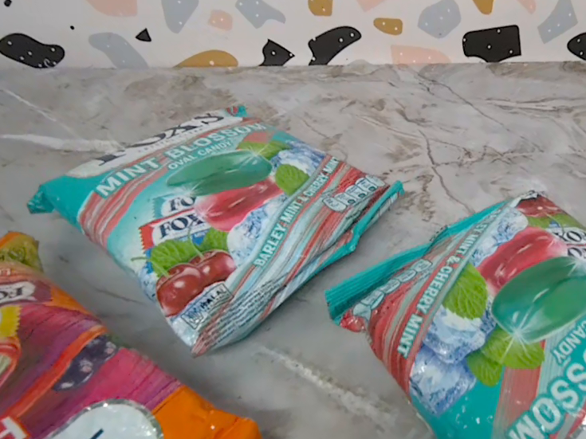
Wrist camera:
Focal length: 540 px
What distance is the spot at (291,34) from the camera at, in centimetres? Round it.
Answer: 49 cm
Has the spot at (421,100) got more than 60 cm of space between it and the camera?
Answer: no
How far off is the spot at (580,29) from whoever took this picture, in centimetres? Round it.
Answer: 45 cm
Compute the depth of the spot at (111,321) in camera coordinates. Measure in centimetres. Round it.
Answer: 28 cm
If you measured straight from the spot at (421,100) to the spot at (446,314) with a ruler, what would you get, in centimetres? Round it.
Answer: 24 cm
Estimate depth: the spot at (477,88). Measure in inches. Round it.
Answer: 16 in
